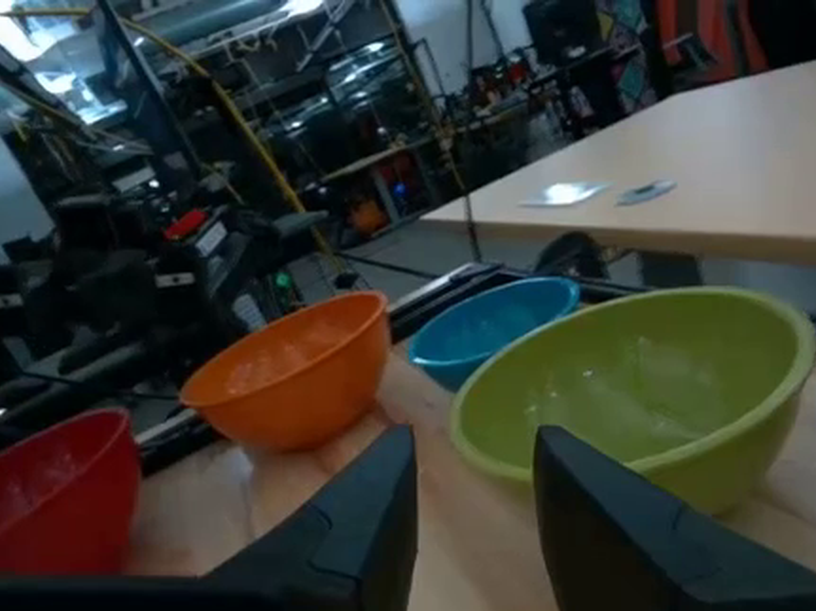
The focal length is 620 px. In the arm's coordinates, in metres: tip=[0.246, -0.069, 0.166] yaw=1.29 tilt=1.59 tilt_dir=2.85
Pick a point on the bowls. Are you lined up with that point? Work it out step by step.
Bowls: at (470, 454)
Spot straight below the gripper: below the image
Gap right in the image ≈ -0.022 m
Gap up in the image ≈ 0.176 m
Image right, in the arm's axes = (cos(yaw), sin(yaw)) = (cos(1.29), sin(1.29)) = (0.277, 0.961)
Image up, in the arm's axes = (-sin(yaw), cos(yaw)) = (-0.961, 0.277)
Move = gap right * image right + gap up * image up = -0.022 * (0.277, 0.961) + 0.176 * (-0.961, 0.277) = (-0.175, 0.028) m
New position = tip + move = (0.246, -0.069) + (-0.175, 0.028) = (0.071, -0.041) m
Length of the move = sqrt((-0.175)^2 + 0.028^2) = 0.177 m
Lined up (within 0.02 m)? 0.177 >= 0.02, so no
